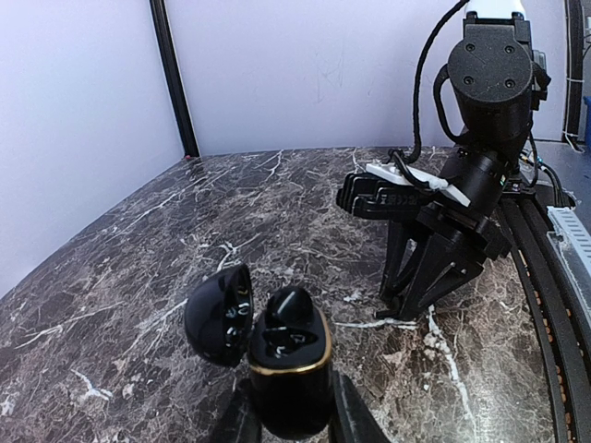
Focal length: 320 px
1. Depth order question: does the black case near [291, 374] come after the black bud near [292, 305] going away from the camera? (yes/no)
no
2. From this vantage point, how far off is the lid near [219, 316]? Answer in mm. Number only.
77
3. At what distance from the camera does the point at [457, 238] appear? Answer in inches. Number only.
7.9
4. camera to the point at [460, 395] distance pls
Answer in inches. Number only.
6.9
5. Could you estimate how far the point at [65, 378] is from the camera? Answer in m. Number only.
0.233
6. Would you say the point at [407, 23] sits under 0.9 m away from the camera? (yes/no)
yes
